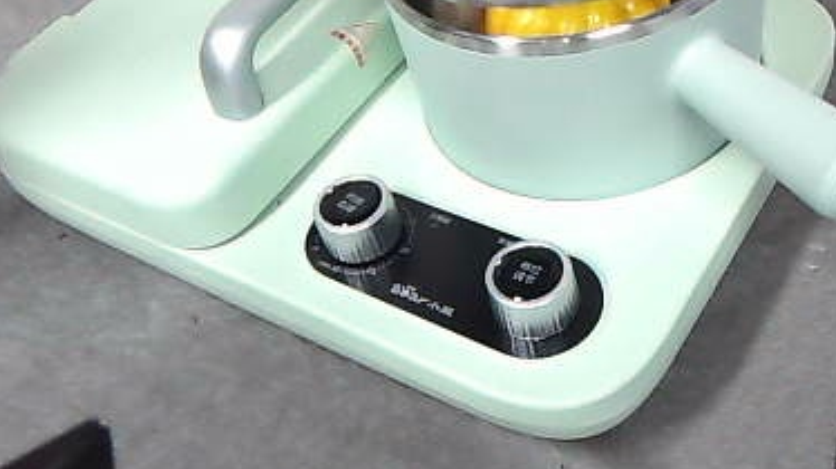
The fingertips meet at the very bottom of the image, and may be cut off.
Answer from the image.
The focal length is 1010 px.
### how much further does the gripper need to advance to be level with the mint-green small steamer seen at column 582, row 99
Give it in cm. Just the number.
26

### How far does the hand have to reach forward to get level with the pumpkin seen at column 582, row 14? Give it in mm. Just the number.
257

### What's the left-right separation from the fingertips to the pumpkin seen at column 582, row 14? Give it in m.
0.04 right

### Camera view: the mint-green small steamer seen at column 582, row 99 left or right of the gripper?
right

